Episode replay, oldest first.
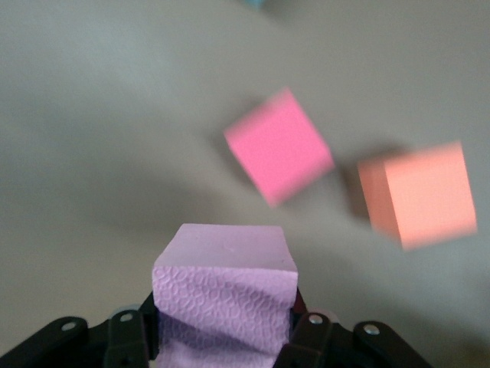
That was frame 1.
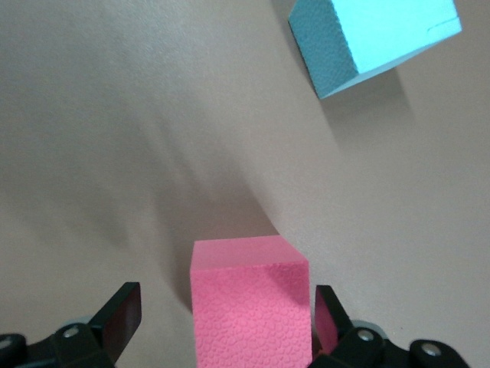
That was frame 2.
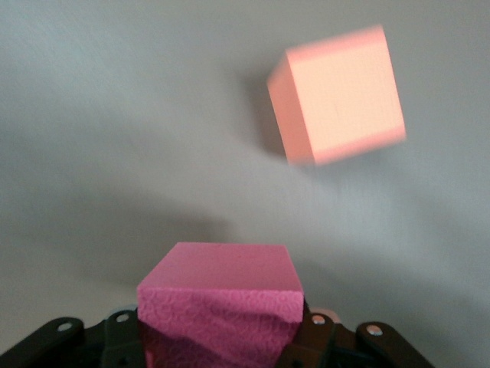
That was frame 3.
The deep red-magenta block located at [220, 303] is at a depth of 118 mm.
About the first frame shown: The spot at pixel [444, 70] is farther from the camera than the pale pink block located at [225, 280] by 155 mm.
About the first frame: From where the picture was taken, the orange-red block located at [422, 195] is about 218 mm away.
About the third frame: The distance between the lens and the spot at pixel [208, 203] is 226 mm.
